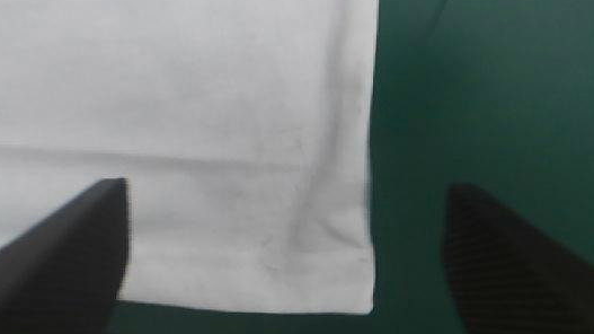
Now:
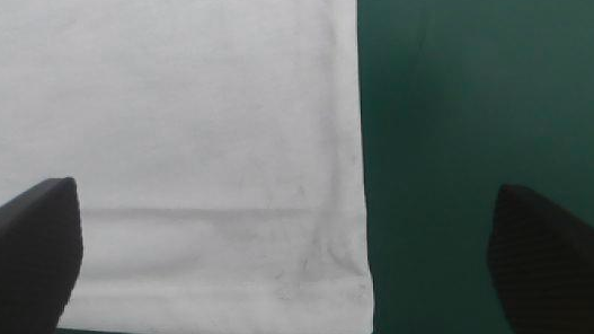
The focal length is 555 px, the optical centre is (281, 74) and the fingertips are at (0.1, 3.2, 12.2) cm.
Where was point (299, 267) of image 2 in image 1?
[290, 233]
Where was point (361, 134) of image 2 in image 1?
[371, 84]
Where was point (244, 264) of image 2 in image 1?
[226, 225]
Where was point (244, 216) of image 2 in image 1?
[229, 169]
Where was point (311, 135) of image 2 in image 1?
[314, 77]
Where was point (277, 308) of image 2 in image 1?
[263, 279]
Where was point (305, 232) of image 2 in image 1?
[299, 193]
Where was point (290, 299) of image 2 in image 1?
[278, 269]
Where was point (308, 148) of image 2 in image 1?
[308, 92]
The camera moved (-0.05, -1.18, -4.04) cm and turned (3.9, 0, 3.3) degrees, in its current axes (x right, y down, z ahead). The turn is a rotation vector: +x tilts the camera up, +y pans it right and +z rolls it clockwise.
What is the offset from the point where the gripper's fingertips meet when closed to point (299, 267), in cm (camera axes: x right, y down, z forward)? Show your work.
In image 1: (290, 233)
Lens distortion: small
Corrected for the turn = (290, 233) rotated by (-3.9, 0, -3.3) degrees = (301, 274)
Disparity in y = 274 - 267 = 7 px, too small to triangulate
Depth by eye ~ 22.6 cm
Right of the camera = (x - centre x) * depth / focal length = (299 - 281) * 22.6 / 555 = 0.7 cm
Down from the camera = (y - centre y) * depth / focal length = (267 - 74) * 22.6 / 555 = 7.9 cm
Offset = (right, down, depth) - fingertips = (0.7, 7.9, 22.6) - (0.1, 3.2, 12.2) = (0.6, 4.7, 10.4) cm
Would closing now pinch that exact spot? no
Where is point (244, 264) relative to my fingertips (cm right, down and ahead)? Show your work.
In image 1: (226, 225)
Lens distortion: small
Corrected for the turn = (226, 225) rotated by (-3.9, 0, -3.3) degrees = (235, 269)
Disparity in x = 235 - 244 = -9 px, too small to triangulate
Depth by eye ~ 22.9 cm
Right of the camera = (x - centre x) * depth / focal length = (244 - 281) * 22.9 / 555 = -1.5 cm
Down from the camera = (y - centre y) * depth / focal length = (264 - 74) * 22.9 / 555 = 7.8 cm
Offset = (right, down, depth) - fingertips = (-1.5, 7.8, 22.9) - (0.1, 3.2, 12.2) = (-1.6, 4.6, 10.7) cm
Would closing now pinch that exact spot? no
